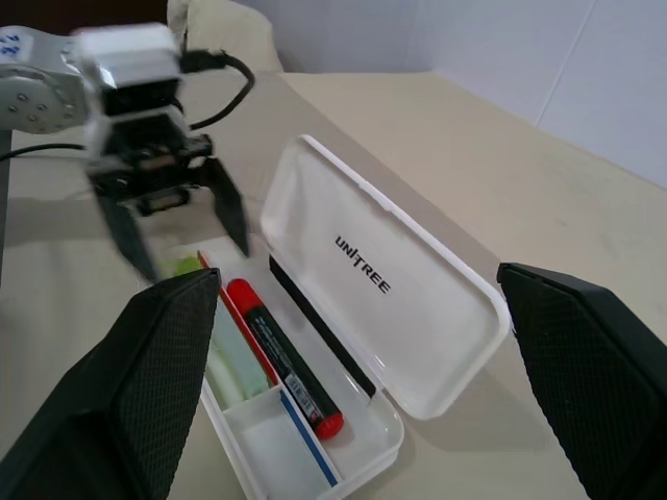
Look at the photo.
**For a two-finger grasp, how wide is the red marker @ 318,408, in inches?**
0.6 in.

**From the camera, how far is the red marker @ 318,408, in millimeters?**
223 mm.

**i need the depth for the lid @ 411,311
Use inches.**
8.9 in.

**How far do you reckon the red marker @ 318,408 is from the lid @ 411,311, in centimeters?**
7.3 cm.

